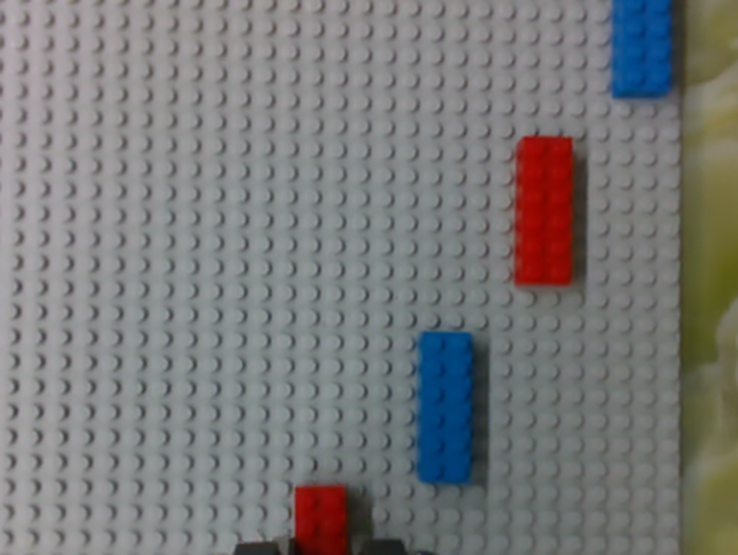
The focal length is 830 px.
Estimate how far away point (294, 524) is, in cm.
25.7
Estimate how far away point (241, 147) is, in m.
0.269
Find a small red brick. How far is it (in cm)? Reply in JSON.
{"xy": [322, 519], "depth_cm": 25.6}
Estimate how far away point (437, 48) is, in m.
0.274
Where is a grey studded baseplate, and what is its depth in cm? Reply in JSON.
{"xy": [74, 276], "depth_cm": 26.5}
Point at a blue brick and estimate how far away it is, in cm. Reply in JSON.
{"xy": [443, 405], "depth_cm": 26.0}
